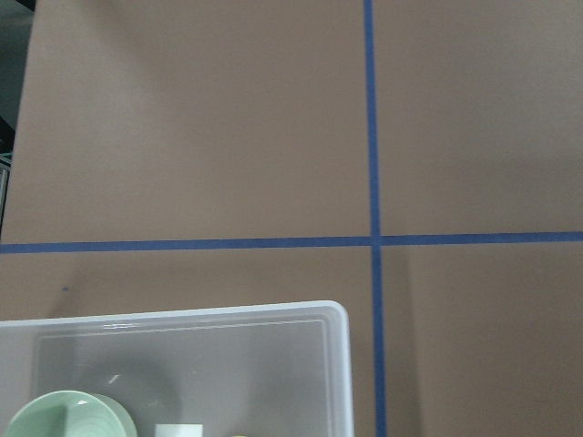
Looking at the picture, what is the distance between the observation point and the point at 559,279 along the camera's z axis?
393 mm

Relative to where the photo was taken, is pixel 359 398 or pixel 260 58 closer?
pixel 359 398

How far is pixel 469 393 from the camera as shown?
0.382 m

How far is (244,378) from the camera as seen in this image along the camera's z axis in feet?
1.260

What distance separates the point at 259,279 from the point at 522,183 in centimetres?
26.5

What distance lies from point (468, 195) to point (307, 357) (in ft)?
0.702

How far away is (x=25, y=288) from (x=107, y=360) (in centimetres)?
10.3

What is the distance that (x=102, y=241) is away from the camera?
397 millimetres

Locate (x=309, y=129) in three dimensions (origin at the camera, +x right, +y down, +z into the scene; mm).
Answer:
(17, -88, 408)

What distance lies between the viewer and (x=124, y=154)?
1.330 ft

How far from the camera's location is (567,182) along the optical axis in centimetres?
40.2

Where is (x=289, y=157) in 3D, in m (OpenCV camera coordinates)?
(-0.003, -0.060, 0.405)

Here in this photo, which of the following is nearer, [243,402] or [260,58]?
[243,402]

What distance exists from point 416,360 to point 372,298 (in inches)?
2.71

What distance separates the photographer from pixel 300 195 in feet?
1.316

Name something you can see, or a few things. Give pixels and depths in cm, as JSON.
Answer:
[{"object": "bowl", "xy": [69, 419], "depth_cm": 37.5}]

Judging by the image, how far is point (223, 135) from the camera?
0.407 m
